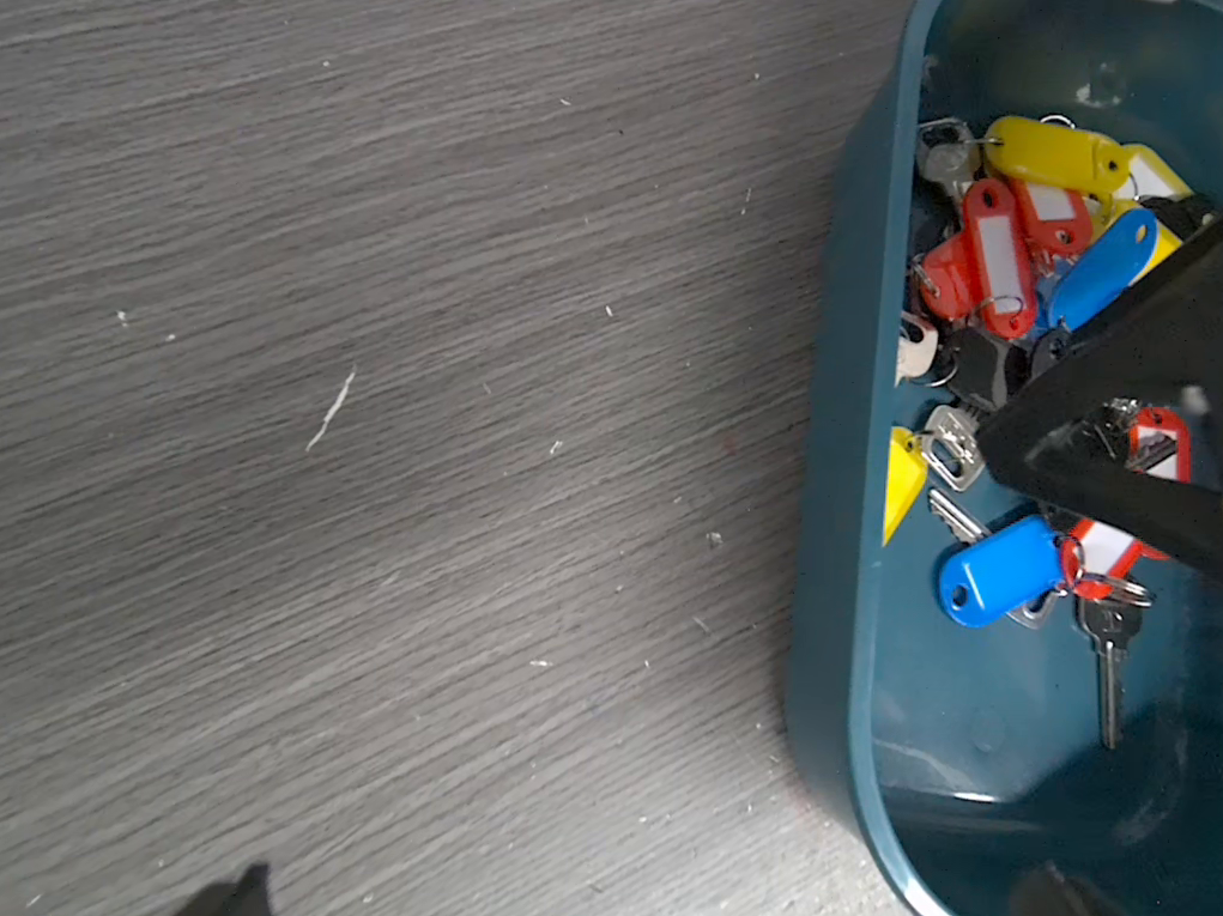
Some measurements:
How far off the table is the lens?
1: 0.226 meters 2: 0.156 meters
1: 0.226 meters
